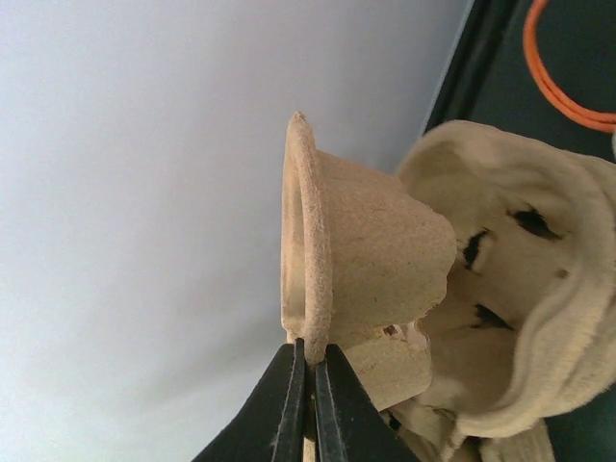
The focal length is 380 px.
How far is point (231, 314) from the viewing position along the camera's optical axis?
1.048ft

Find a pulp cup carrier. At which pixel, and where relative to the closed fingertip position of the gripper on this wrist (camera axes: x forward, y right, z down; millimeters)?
(375, 261), offset (6, 17, -26)

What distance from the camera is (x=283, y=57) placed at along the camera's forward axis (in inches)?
9.48

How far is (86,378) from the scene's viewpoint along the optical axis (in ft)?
0.898

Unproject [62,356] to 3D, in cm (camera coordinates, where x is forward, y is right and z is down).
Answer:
(25.6, -17.0, 8.4)

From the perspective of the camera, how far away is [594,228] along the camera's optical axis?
103 millimetres

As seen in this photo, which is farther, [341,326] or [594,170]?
[594,170]

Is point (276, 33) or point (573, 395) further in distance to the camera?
point (276, 33)

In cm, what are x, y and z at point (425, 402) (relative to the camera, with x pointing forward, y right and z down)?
(14.8, 4.6, 6.7)

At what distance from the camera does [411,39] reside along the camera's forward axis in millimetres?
286

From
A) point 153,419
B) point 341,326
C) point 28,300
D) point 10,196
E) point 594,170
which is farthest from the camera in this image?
point 153,419

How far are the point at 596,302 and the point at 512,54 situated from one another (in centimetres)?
19.4

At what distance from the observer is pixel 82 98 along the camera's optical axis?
0.637 ft

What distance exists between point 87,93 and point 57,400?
0.717 feet

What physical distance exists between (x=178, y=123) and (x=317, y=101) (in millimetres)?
98

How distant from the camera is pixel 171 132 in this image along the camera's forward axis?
0.741ft

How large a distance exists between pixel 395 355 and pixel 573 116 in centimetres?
15.6

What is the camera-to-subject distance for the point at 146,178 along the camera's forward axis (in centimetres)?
23.1
